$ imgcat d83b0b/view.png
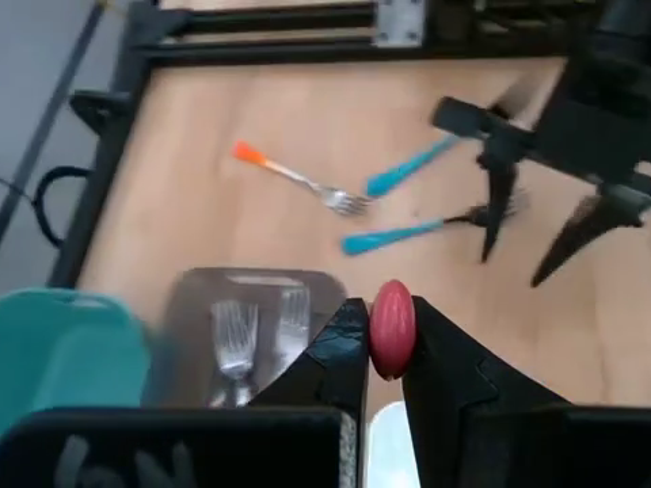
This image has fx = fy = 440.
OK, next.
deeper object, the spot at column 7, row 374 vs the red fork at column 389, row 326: The spot at column 7, row 374.
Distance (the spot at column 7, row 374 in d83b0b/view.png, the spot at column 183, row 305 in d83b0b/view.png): 15.5 centimeters.
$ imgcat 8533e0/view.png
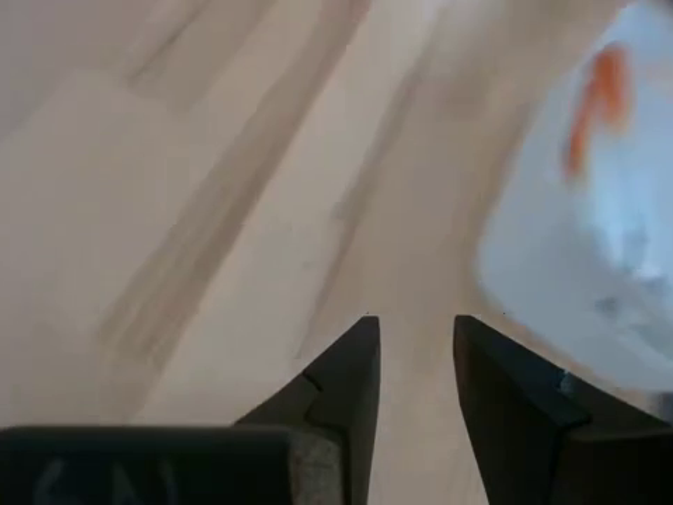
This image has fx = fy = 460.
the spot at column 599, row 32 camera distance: 37.4 centimeters.
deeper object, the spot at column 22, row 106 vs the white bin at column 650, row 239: The white bin at column 650, row 239.
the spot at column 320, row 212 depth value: 21.5 centimeters.
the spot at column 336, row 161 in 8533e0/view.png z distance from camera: 22.9 centimeters.
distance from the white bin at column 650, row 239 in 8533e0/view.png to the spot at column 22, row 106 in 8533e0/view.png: 35.0 centimeters.
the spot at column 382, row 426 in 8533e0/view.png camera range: 19.0 centimeters.
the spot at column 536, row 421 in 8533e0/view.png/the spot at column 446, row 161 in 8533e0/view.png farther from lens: The spot at column 446, row 161 in 8533e0/view.png.
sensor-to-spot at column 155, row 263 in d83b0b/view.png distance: 44.7 centimeters.
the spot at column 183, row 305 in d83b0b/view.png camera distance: 42.2 centimeters.
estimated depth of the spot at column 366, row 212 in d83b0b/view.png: 42.1 centimeters.
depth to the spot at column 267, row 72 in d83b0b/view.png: 51.5 centimeters.
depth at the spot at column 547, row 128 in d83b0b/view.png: 25.0 centimeters.
